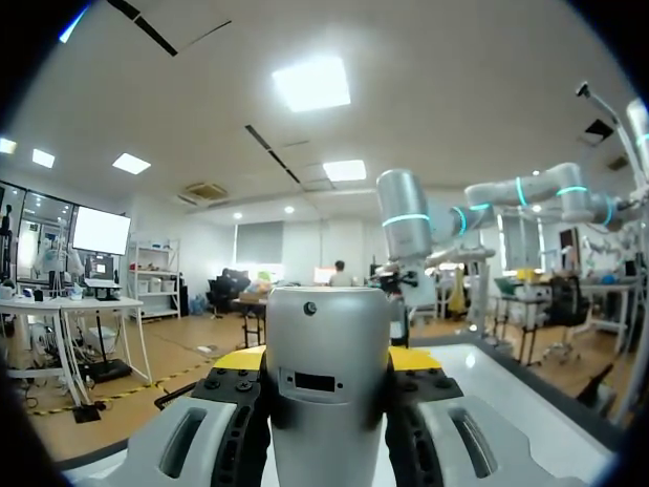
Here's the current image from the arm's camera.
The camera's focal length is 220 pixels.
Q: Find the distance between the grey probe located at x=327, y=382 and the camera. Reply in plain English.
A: In this image, the depth of the grey probe located at x=327, y=382 is roughly 7cm.
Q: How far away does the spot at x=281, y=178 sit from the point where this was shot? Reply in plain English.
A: Measured from the camera, the spot at x=281, y=178 is 366cm away.
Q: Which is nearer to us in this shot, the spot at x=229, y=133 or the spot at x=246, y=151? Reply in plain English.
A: In this photo, of the spot at x=229, y=133 and the spot at x=246, y=151, the one closer to the camera is the spot at x=229, y=133.
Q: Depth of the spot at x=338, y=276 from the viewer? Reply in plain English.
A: The image puts the spot at x=338, y=276 at a depth of 419cm.
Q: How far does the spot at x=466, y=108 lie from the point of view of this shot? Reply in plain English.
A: The distance between the lens and the spot at x=466, y=108 is 167cm.
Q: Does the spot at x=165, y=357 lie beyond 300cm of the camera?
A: no
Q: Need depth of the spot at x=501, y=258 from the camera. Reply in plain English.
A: Measured from the camera, the spot at x=501, y=258 is 414cm away.
